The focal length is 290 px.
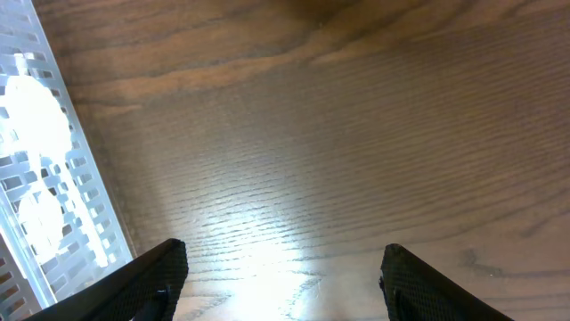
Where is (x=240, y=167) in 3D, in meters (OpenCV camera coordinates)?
(-0.034, 0.007, 0.240)

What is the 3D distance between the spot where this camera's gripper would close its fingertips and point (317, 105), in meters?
0.156

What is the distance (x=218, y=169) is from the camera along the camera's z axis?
242mm

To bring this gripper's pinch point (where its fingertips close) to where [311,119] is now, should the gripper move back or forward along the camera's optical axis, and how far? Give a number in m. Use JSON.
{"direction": "forward", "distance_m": 0.135}

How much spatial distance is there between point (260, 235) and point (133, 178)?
0.392 ft

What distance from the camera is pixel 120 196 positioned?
0.250 meters

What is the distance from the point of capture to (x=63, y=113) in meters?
0.225

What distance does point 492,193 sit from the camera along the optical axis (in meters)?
0.238

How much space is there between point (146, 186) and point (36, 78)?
11.1 centimetres

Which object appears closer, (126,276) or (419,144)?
(126,276)

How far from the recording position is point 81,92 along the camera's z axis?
0.231 meters

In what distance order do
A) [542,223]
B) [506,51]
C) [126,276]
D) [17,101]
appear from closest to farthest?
[126,276] → [17,101] → [506,51] → [542,223]

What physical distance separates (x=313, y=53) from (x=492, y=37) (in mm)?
134

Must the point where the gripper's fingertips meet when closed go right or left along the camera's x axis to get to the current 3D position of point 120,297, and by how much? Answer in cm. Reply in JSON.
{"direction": "left", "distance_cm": 3.5}

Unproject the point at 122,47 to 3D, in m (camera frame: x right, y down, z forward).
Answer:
(-0.124, -0.087, 0.223)

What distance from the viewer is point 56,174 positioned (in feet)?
0.693

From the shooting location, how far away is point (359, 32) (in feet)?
0.705

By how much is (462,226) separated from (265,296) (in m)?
0.184

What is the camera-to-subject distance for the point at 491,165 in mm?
233

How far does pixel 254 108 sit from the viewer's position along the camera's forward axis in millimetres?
230

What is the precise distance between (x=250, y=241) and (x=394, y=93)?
0.561 feet

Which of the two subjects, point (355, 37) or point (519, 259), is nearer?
point (355, 37)

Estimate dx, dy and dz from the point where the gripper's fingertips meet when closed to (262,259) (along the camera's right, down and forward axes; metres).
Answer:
(-0.018, 0.054, 0.163)

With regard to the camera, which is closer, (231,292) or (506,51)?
(506,51)

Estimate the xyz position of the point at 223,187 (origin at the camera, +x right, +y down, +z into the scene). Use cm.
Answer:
(-5.0, 2.4, 24.5)

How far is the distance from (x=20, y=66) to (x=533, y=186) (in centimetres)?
40.0

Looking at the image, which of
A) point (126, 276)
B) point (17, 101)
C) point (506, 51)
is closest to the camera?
point (126, 276)
